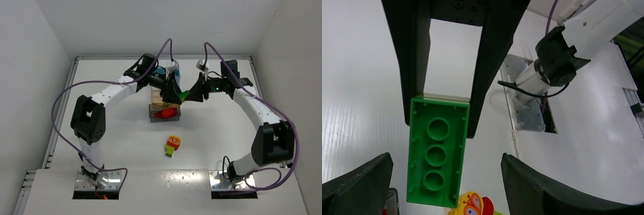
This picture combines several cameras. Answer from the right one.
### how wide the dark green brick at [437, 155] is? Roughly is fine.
That'd be about 3 centimeters.

